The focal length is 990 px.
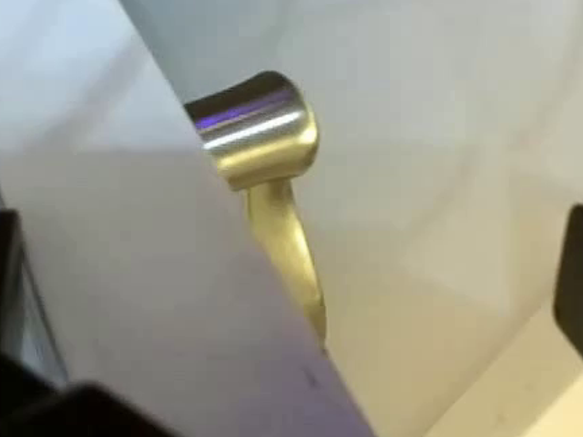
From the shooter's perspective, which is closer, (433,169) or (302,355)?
(302,355)

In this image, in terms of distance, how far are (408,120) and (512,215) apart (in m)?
0.104

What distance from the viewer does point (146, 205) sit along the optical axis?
0.553 ft

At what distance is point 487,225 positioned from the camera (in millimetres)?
599

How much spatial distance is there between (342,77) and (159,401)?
58.1 cm

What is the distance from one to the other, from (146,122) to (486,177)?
0.445 metres

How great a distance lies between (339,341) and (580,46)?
24.3 cm

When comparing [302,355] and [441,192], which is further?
[441,192]

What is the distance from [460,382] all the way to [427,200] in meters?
0.112

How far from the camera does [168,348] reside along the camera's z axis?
15.1 cm

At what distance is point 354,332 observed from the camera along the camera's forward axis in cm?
67.0

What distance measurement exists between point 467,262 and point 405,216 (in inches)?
2.29

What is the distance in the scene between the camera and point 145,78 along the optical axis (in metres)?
0.189

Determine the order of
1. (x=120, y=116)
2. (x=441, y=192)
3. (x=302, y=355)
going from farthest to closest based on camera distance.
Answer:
(x=441, y=192) → (x=120, y=116) → (x=302, y=355)

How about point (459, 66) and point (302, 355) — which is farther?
point (459, 66)

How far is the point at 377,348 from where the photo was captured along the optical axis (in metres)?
0.654

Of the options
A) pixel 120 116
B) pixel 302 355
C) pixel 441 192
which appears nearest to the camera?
pixel 302 355

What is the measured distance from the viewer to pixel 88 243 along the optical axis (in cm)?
16.1

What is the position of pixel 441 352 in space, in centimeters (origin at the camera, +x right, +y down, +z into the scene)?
(8.5, 7.8, 61.3)

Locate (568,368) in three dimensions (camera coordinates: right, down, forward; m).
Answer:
(0.134, 0.074, 0.530)

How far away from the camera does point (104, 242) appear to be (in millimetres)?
162

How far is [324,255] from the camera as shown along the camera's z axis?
2.302 feet

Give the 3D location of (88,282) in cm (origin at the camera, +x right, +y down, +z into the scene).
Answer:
(-3.2, 1.0, 15.6)
